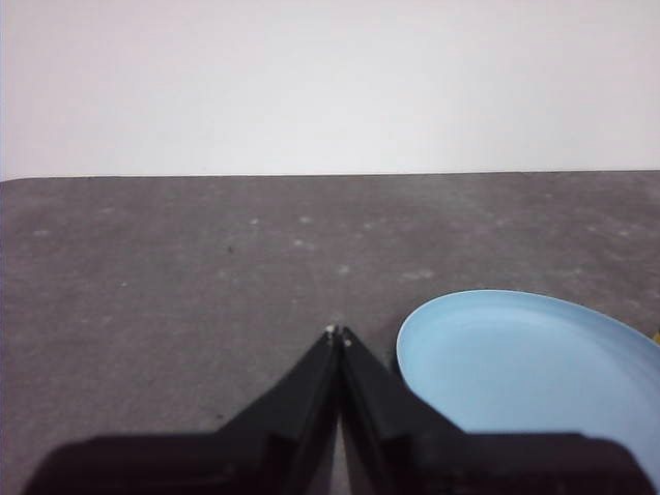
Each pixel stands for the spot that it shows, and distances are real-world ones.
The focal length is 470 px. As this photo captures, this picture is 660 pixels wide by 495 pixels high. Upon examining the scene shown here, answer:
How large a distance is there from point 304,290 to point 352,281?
0.053m

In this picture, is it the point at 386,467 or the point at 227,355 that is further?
the point at 227,355

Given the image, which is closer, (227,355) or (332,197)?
(227,355)

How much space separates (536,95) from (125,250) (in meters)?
0.685

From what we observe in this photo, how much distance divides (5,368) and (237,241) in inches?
10.11

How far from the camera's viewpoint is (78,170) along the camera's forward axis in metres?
0.732

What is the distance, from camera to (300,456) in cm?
7.6

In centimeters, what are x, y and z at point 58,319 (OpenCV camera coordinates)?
(-22.3, 5.9, 39.3)

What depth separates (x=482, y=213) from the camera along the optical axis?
25.78 inches

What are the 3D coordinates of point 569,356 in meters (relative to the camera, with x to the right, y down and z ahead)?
(0.187, 0.086, 0.366)

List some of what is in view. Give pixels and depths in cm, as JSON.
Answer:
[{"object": "plate", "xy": [533, 366], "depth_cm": 35.5}]

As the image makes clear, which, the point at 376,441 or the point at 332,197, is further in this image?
the point at 332,197

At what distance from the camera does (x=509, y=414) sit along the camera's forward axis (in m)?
0.310

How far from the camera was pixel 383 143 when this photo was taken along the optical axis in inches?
31.15

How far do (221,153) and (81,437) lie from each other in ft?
1.773

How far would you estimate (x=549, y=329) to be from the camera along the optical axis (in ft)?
1.286

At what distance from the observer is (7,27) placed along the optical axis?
2.085 ft

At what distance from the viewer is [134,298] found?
0.426 meters
